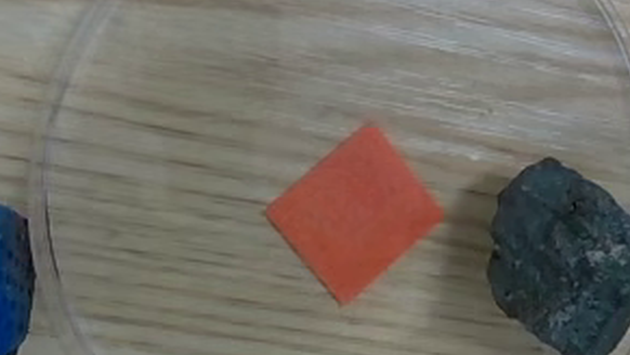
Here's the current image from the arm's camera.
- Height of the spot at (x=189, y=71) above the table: 0 cm
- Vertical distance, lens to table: 13 cm
